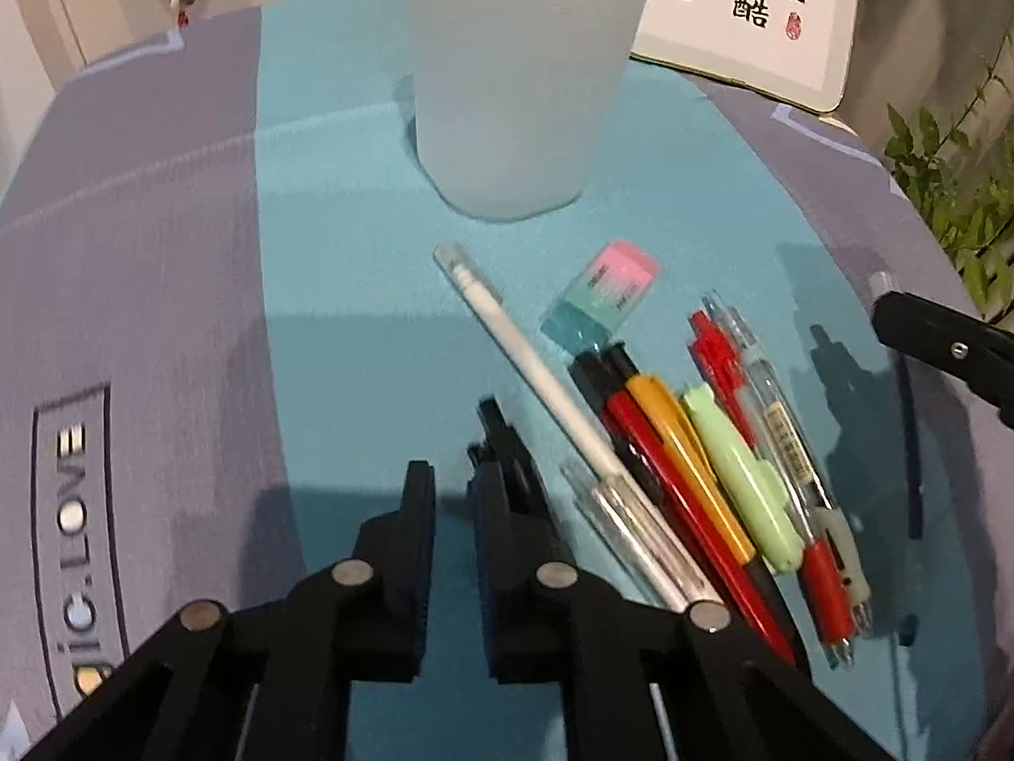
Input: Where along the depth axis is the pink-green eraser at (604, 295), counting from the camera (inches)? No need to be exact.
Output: Estimated at 6 inches.
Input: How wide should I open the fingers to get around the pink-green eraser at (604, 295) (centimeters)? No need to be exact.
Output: About 2 centimeters.
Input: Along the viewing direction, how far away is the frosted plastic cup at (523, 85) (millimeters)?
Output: 130 millimeters.
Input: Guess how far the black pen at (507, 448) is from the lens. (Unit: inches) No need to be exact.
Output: Depth: 5 inches.
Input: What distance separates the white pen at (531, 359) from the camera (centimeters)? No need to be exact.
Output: The white pen at (531, 359) sits about 15 centimeters away.
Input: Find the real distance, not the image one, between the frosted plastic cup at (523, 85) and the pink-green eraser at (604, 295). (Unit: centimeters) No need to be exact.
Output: It comes to 7 centimeters.
